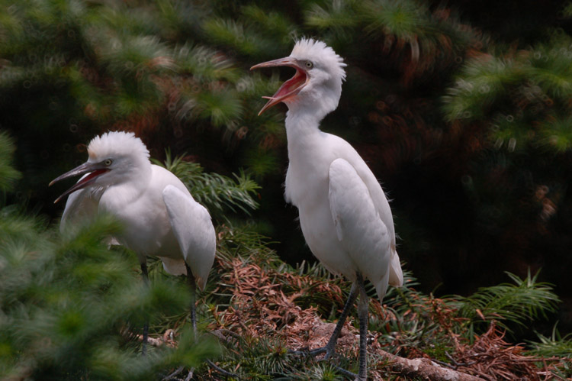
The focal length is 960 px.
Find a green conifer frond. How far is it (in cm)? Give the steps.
Location: (508, 303)
Edge pixels: (451, 305), (557, 295)
Size in the image = sqrt((557 - 451)^2 + (305 - 295)^2) = 106 px
True size ≈ 11.0 cm
Distance from the camera = focal length * true size / size in the image = 960 * 11.0 / 106 = 99.6 cm
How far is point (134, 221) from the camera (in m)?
0.858
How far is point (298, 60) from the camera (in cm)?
85.6
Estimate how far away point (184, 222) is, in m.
0.860
